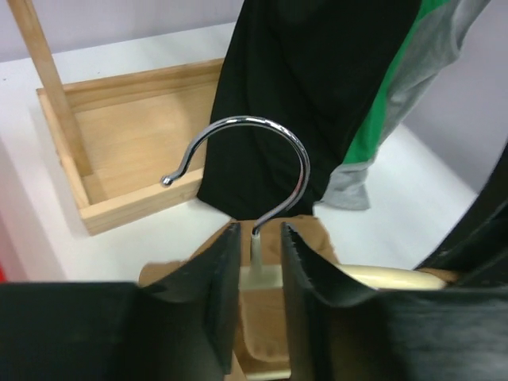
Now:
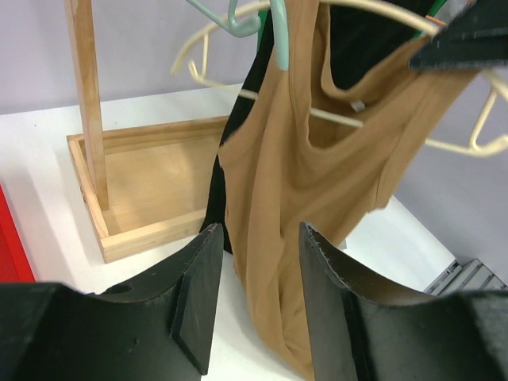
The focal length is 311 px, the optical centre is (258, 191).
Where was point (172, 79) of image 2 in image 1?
[162, 17]
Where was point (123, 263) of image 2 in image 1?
[112, 234]
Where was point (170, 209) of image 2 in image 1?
[164, 170]
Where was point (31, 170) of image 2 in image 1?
[2, 132]
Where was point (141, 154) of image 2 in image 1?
[129, 108]
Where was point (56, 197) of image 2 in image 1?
[33, 162]
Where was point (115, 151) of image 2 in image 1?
[98, 105]
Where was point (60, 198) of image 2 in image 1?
[37, 163]
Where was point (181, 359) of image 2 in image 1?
on the gripper
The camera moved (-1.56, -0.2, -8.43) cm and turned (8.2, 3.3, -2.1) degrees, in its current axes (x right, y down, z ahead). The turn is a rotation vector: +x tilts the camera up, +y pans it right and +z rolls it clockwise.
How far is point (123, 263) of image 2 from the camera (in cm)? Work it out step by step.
Match in image 1: (112, 234)
Lens distortion: small
With the camera's turn undone = (112, 234) rotated by (-8.2, -3.3, 2.1) degrees = (82, 277)
Parallax in x = 82 - 123 = -41 px
Pixels from centre = 82 - 258 = -176 px
Depth = (focal length * move right - pixels from centre * move ahead) / parallax = (311 * (-1.56) - (-176) * (-8.43)) / (-41) = (-485.16 - 1483.68) / (-41) = -1968.84 / (-41) = 48.0 cm
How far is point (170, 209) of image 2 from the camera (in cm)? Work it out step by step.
Match in image 1: (164, 170)
Lens distortion: small
With the camera's turn undone = (164, 170) rotated by (-8.2, -3.3, 2.1) degrees = (144, 211)
Parallax in x = 144 - 170 = -26 px
Pixels from centre = 144 - 258 = -114 px
Depth = (focal length * move right - pixels from centre * move ahead) / parallax = (311 * (-1.56) - (-114) * (-8.43)) / (-26) = (-485.16 - 961.02) / (-26) = -1446.18 / (-26) = 55.6 cm
